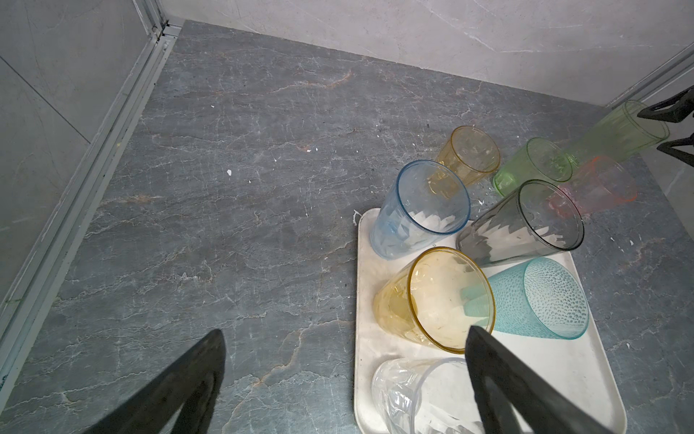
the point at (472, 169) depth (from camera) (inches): 14.0
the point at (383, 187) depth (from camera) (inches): 16.6
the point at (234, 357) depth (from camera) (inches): 11.1
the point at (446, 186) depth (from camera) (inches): 11.0
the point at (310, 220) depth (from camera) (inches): 14.5
